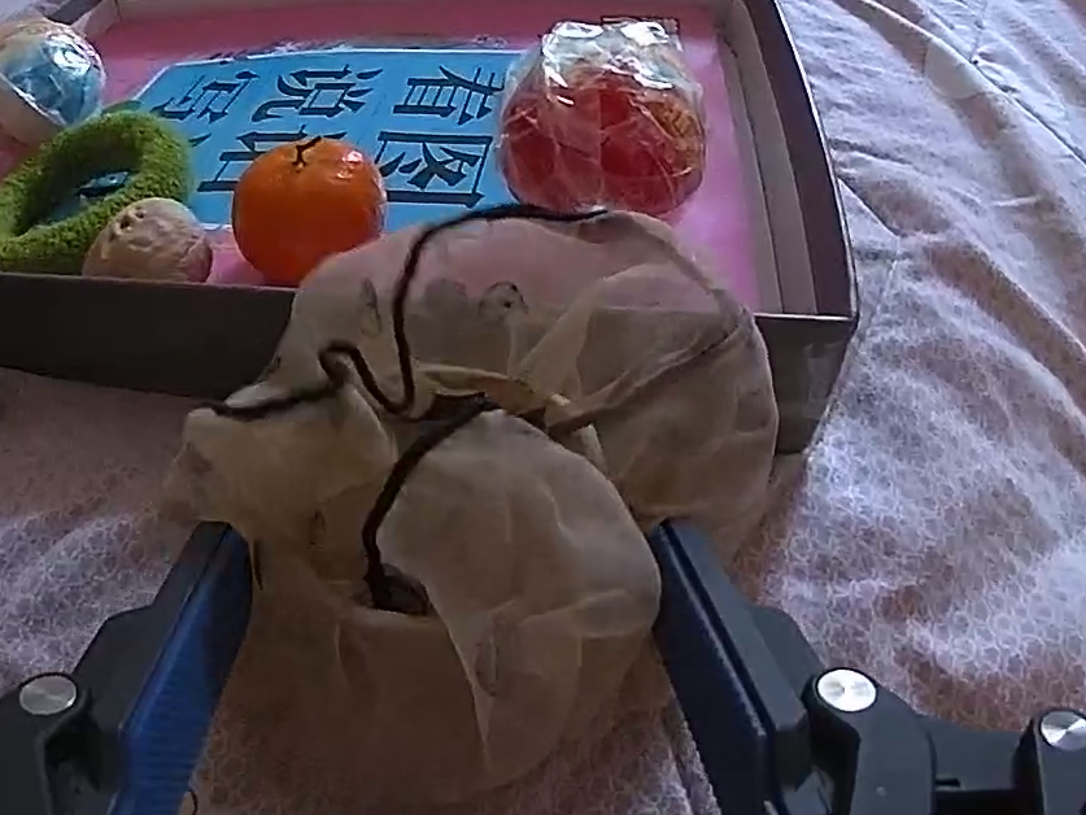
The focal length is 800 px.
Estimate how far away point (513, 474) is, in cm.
10.3
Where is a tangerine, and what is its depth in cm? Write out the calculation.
Location: (313, 197)
Opposite edges: (238, 244), (372, 163)
Span in pixels = √((372 - 238)² + (244 - 163)²) = 157 px
Real span ≈ 3.9 cm
Depth = focal length × real span / span in pixels = 800 × 3.9 / 157 = 19.9 cm
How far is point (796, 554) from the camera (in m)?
0.14
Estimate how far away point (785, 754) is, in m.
0.07
